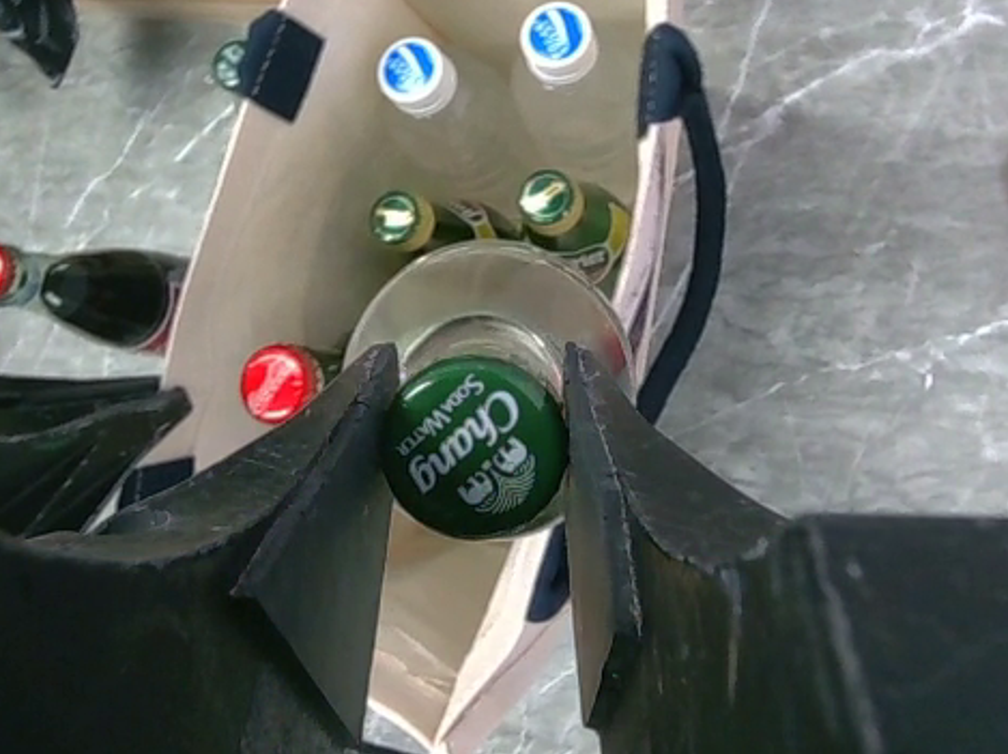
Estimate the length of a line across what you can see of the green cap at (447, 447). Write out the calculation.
Physical span ≈ 2.1 cm
Opposite edges: (383, 447), (566, 447)
Span in the image = 566 - 383 = 183 px
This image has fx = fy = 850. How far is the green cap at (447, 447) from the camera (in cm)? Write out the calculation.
Distance from the camera = focal length × physical span / span in the image = 850 × 2.1 / 183 = 9.8 cm
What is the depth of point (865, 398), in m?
0.506
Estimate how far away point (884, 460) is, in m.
0.498
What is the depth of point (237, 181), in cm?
34.3
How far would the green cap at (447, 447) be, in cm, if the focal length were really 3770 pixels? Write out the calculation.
Distance from the camera = focal length × physical span / span in the image = 3770 × 2.1 / 183 = 43.3 cm
